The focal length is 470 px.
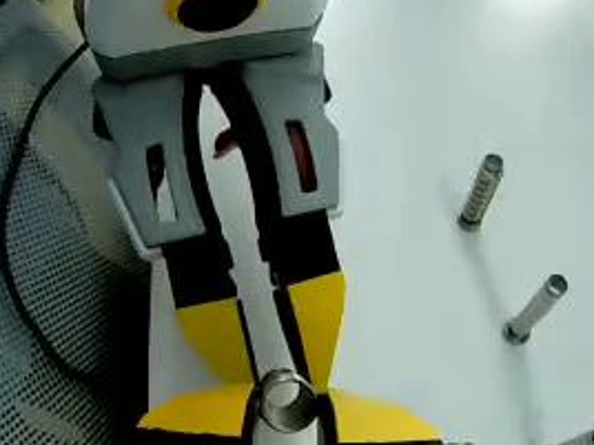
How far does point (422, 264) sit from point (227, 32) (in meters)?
0.19

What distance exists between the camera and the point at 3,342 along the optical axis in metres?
0.20

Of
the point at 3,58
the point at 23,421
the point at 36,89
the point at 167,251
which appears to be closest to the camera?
the point at 167,251

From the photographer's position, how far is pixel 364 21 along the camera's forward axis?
1.448 ft

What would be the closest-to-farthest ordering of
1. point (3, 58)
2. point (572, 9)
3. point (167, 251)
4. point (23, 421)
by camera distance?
point (167, 251), point (23, 421), point (3, 58), point (572, 9)

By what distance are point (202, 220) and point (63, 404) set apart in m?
0.15

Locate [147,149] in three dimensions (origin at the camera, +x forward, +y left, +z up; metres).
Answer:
(0.153, 0.051, 0.024)

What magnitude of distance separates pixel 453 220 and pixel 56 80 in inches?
10.87

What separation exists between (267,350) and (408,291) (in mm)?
88

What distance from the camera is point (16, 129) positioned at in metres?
0.25

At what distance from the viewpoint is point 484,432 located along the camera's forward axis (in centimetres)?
21.6

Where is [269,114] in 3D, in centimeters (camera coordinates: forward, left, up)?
(16.1, 1.0, 3.8)

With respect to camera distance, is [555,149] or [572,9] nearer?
[555,149]

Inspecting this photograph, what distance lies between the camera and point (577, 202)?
0.984ft

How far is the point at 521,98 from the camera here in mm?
367

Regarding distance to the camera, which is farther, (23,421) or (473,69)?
(473,69)

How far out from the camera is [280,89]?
0.16 meters

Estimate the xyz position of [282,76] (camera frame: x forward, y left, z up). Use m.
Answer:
(0.162, 0.005, 0.052)

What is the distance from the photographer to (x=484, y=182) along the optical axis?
0.846 feet

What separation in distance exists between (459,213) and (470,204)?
20 mm

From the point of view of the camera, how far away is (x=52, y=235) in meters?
0.26

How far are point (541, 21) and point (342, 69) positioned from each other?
266 mm

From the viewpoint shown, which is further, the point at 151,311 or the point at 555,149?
the point at 555,149
